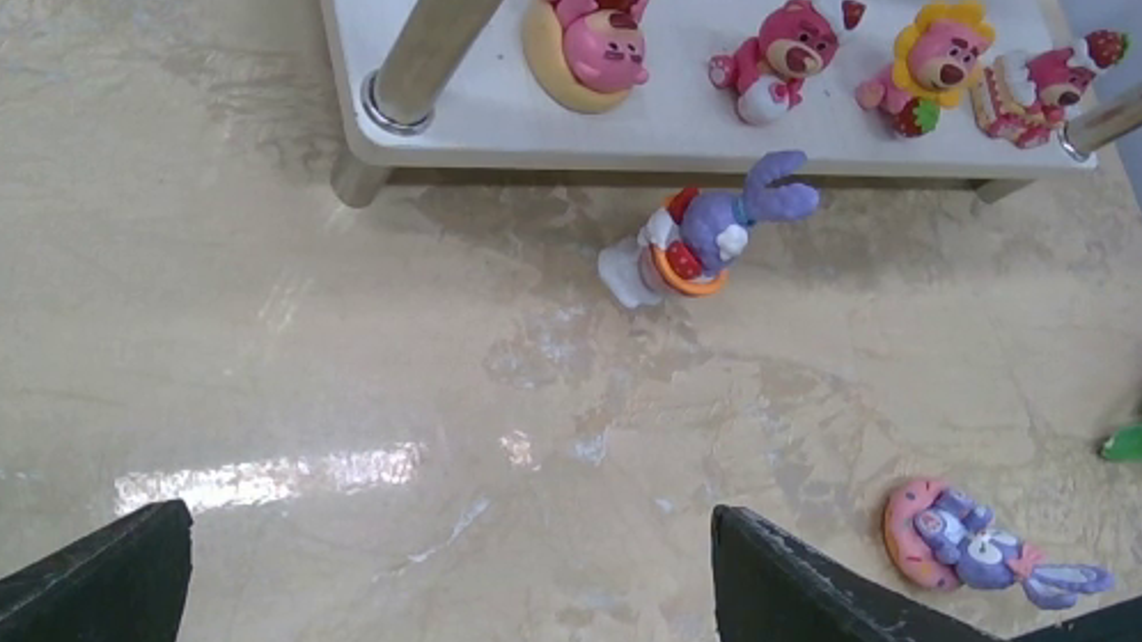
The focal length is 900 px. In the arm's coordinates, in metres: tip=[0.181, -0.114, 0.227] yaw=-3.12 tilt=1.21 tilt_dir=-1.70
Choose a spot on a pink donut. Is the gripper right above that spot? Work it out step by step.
Pink donut: pixel (964, 533)
Spot straight below the gripper: (243, 620)
Gap right in the picture ~ 0.362 m
Gap up in the picture ~ 0.054 m
Picture right, in the arm's axes = (cos(yaw), sin(yaw)) = (cos(-3.12), sin(-3.12)) = (-1.000, -0.022)
Picture up, in the arm's axes = (-sin(yaw), cos(yaw)) = (0.022, -1.000)
Move = gap right * picture right + gap up * picture up = 0.362 * (-1.000, -0.022) + 0.054 * (0.022, -1.000) = (-0.361, -0.062) m
New position = tip + move = (0.181, -0.114) + (-0.361, -0.062) = (-0.180, -0.176) m
Distance to move = sqrt((-0.361)**2 + (-0.062)**2) = 0.366 m
Lined up (within 0.02 m)? 0.366 >= 0.02, so no
